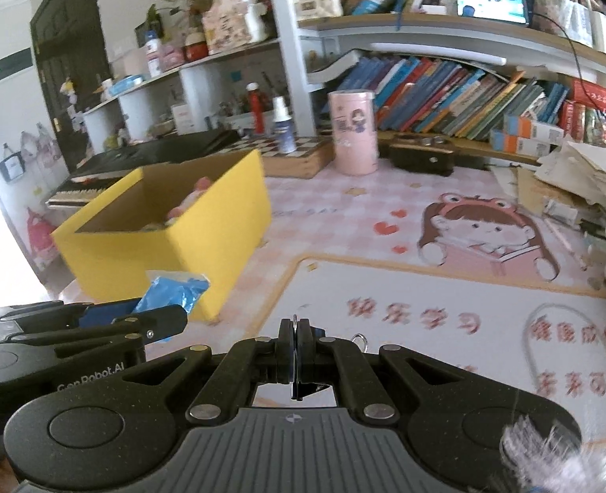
Q: please estimate depth for the spot at x=381, y=293
(Unit: mm)
A: 300 mm.
Q: What distance separates the spot at x=493, y=248 from the camera in mm?
A: 330 mm or so.
Q: Is it the spot at x=66, y=331 or the spot at x=113, y=234 that's closer to the camera?
A: That's the spot at x=66, y=331.
